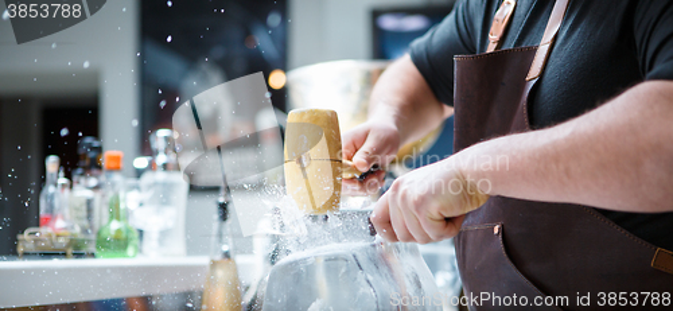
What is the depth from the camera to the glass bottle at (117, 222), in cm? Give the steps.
Edges: (117, 150), (117, 257)
Actual size across the view ≈ 29.6 cm
Size in pixels = 257 - 150 = 107 px
Focal length ≈ 460 px
Depth = focal length × actual size / size in pixels = 460 × 29.6 / 107 = 127.3 cm
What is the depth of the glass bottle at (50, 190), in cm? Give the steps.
Edges: (53, 154), (44, 226)
Actual size across the view ≈ 20.2 cm
Size in pixels = √((53 - 44)² + (226 - 154)²) = 73 px
Depth = focal length × actual size / size in pixels = 460 × 20.2 / 73 = 127.3 cm
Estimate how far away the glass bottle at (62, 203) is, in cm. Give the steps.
Edges: (60, 177), (73, 235)
Actual size across the view ≈ 16.5 cm
Size in pixels = √((73 - 60)² + (235 - 177)²) = 59 px
Depth = focal length × actual size / size in pixels = 460 × 16.5 / 59 = 128.6 cm
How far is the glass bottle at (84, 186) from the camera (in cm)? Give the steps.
Edges: (88, 136), (84, 234)
Actual size across the view ≈ 28.6 cm
Size in pixels = √((88 - 84)² + (234 - 136)²) = 98 px
Depth = focal length × actual size / size in pixels = 460 × 28.6 / 98 = 134.2 cm
